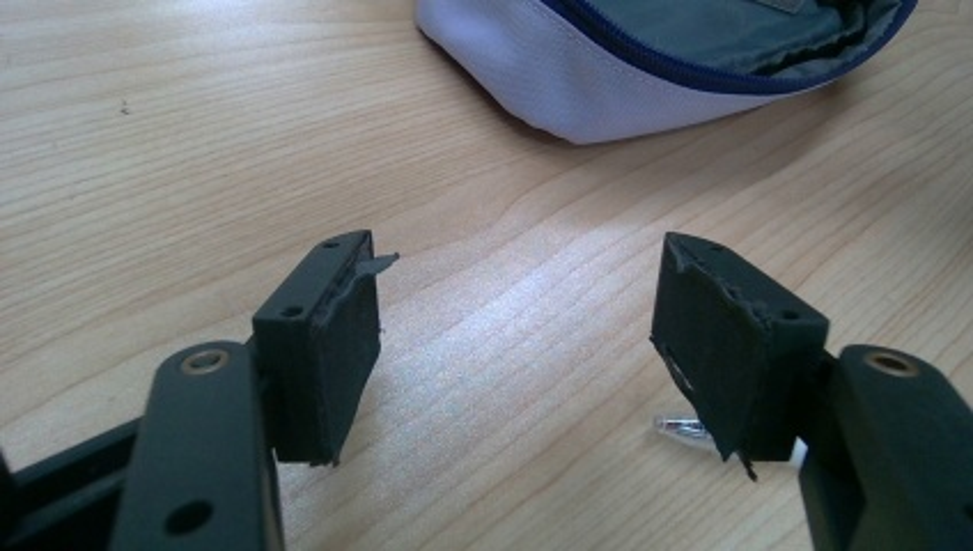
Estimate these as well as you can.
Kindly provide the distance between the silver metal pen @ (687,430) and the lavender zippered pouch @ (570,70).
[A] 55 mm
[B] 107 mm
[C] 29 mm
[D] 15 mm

B

